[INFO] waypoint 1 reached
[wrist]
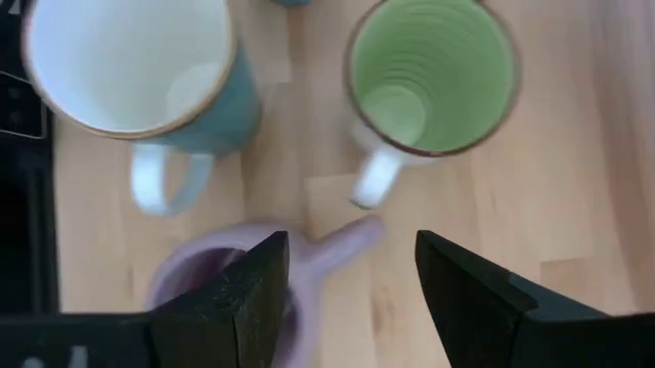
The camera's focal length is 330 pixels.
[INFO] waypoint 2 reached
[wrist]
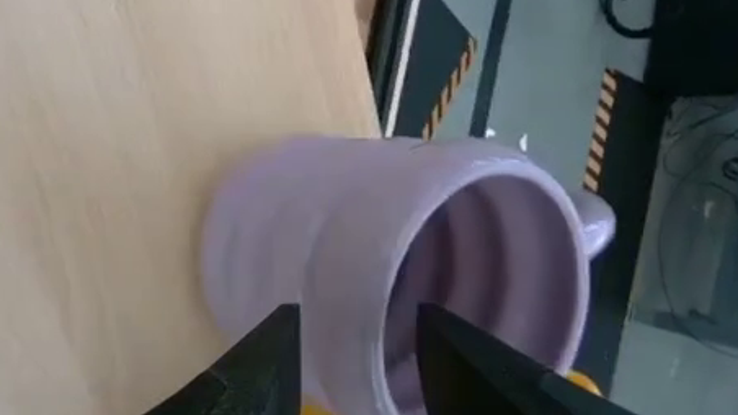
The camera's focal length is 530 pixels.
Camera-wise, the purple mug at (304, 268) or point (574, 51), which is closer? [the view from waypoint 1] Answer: The purple mug at (304, 268).
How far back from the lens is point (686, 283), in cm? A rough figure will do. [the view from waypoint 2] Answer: 273 cm.
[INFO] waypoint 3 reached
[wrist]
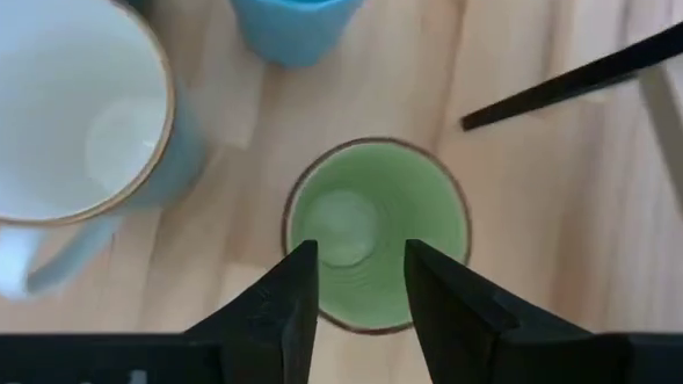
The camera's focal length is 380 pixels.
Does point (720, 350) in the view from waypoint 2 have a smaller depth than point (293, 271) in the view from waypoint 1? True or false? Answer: False.
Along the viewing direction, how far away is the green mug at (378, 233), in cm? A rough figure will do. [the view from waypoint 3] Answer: 26 cm.
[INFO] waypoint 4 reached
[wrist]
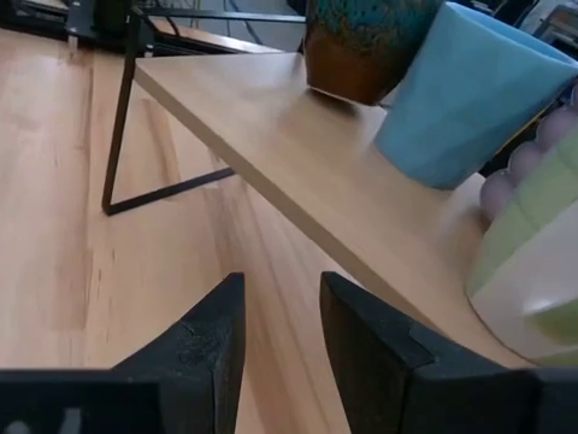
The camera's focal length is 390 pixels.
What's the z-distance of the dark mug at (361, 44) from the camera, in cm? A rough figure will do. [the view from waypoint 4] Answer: 27 cm.
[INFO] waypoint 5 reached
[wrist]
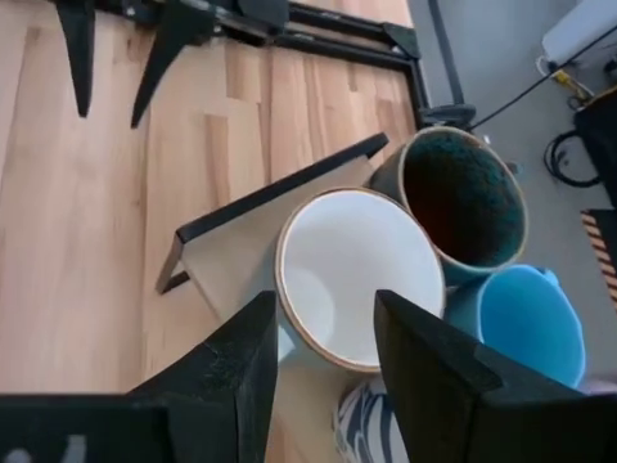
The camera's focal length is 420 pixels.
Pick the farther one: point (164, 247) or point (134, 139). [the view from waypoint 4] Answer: Point (134, 139).
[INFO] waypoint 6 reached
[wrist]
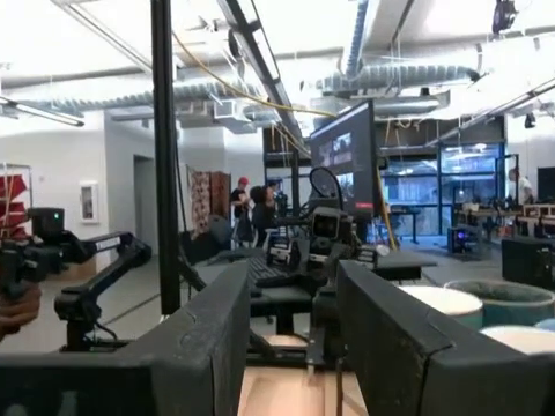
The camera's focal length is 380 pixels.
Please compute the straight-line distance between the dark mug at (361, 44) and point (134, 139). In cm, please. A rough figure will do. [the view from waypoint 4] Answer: 28 cm.
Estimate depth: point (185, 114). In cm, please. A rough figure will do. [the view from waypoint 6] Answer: 525 cm.
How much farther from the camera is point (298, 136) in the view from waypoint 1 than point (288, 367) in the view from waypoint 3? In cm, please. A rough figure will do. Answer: 20 cm.
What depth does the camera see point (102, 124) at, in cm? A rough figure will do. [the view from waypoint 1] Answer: 14 cm.
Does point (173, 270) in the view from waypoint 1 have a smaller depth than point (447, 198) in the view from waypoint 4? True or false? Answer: True.
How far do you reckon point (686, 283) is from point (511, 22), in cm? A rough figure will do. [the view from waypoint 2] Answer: 173 cm.
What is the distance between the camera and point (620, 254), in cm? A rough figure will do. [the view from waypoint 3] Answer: 31 cm.
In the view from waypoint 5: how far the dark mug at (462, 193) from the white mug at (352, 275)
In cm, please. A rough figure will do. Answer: 13 cm.
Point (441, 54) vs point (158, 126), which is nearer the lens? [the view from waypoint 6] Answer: Point (158, 126).
